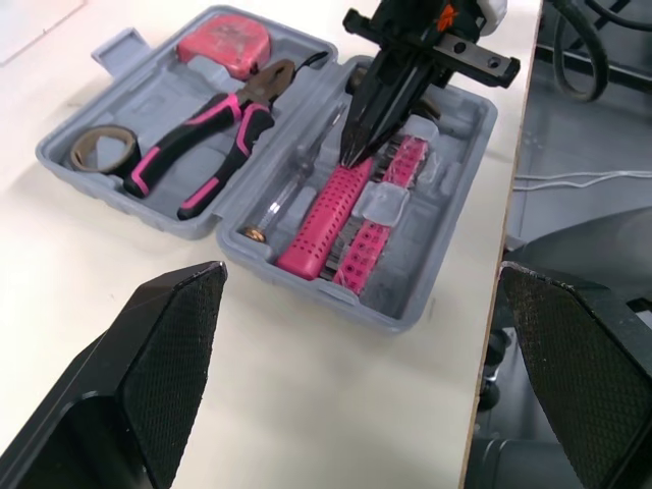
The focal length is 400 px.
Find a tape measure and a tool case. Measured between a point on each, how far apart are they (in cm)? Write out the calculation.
Tape measure: at (224, 46), depth ~ 30.5 cm
Tool case: at (453, 162), depth ~ 27.2 cm
Gap in the image plane ~ 18.9 cm
Depth gap = 30.5 - 27.2 = 3.3 cm
Total distance = sqrt(gap in the image plane**2 + depth gap**2) = sqrt(18.9**2 + 3.3**2) = 19.2 cm
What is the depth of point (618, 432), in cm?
6.2
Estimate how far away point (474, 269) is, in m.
0.24
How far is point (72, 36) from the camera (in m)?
0.33
